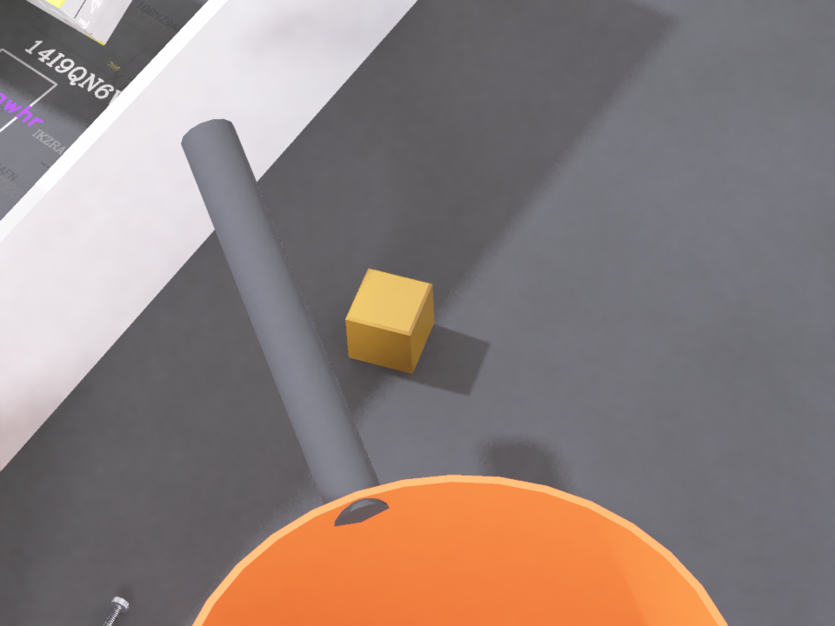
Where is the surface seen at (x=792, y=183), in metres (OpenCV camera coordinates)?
(0.166, -0.057, 1.251)

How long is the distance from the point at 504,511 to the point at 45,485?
22.7cm

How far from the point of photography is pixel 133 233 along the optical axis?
1181 millimetres

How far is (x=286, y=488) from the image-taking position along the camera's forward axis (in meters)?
1.16

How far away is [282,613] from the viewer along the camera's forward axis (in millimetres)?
1041

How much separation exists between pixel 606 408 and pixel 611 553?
6.43 inches

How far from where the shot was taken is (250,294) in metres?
1.06

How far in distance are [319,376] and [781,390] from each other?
0.771ft

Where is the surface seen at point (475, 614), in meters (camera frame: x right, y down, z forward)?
(0.022, 0.115, 1.087)

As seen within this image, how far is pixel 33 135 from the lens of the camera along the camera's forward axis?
4.105 ft

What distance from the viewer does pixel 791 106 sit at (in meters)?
1.28

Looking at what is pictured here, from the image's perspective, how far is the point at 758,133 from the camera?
1.27m

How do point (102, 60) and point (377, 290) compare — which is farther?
point (102, 60)

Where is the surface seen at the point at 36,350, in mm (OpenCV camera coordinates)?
(-155, 15, 1152)

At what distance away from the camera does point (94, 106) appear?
1260 mm

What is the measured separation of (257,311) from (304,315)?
18 millimetres

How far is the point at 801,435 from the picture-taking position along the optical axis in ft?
3.83

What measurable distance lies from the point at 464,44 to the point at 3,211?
0.23 metres

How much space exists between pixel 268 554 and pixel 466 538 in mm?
81
